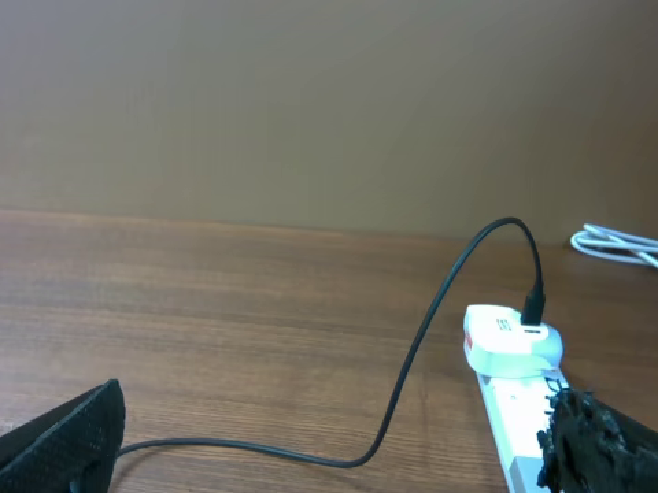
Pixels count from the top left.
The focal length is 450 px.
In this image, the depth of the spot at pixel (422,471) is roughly 28.6 cm.
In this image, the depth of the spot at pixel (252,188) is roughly 61.3 cm.
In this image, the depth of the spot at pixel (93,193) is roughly 63.3 cm.
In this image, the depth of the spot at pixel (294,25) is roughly 51.9 cm.
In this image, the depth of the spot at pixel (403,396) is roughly 34.6 cm.
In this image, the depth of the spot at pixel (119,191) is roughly 62.8 cm.
